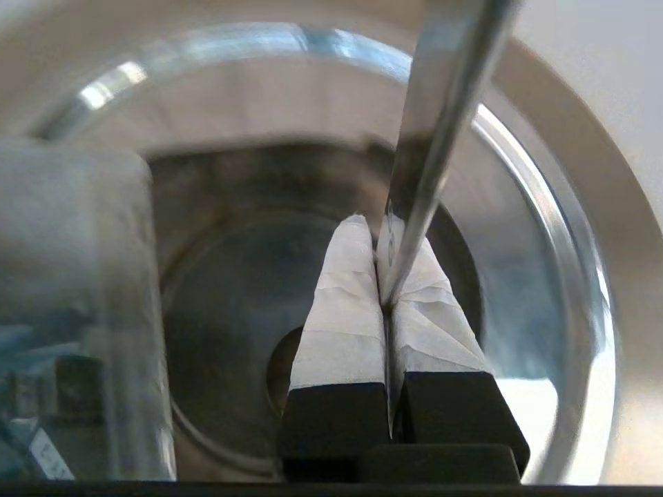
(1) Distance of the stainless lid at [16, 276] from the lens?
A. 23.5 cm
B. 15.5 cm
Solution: B
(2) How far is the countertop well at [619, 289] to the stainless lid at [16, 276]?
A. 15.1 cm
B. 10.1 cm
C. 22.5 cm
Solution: C
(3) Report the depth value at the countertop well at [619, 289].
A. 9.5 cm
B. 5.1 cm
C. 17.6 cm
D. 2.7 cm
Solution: C
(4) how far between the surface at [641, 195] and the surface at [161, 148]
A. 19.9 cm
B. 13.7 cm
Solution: A
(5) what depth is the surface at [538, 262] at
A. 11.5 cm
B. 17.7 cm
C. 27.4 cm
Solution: B
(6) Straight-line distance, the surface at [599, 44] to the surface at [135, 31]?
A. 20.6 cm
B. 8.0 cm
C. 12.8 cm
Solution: A
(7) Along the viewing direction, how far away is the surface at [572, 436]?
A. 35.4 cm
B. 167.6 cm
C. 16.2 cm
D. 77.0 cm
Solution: C
